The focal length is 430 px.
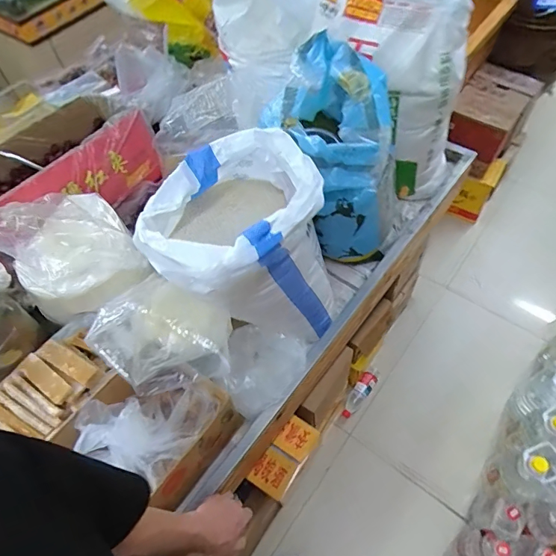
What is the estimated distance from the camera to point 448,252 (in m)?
2.025

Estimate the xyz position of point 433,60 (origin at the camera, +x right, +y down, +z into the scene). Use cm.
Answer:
(33.3, -46.6, 91.4)

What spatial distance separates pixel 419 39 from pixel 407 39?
24 mm

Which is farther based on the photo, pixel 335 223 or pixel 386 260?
pixel 386 260

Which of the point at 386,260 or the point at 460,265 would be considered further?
the point at 460,265

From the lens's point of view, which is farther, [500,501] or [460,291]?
[460,291]

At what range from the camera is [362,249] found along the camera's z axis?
1062mm

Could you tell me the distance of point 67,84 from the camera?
1.438 m

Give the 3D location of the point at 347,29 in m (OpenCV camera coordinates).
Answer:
(0.155, -0.553, 0.948)

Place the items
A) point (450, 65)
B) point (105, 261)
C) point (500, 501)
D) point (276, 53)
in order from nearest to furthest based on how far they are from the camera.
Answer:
point (105, 261), point (450, 65), point (276, 53), point (500, 501)

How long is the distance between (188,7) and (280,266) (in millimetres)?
1340

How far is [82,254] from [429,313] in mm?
1437

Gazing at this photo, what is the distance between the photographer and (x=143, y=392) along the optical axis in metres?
0.628

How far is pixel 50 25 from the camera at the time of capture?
209.2 cm

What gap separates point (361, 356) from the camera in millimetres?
1531

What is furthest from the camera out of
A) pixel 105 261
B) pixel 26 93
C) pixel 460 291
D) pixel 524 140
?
pixel 524 140

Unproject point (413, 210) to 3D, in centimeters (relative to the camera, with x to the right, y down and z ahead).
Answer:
(38.2, -19.0, 119.9)

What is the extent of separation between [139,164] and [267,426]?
2.448ft

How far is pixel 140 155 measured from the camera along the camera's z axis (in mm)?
1127

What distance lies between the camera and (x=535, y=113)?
229.6cm

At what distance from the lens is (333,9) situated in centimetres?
96.0

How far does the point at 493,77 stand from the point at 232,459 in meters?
2.075

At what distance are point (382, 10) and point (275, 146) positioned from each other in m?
0.461
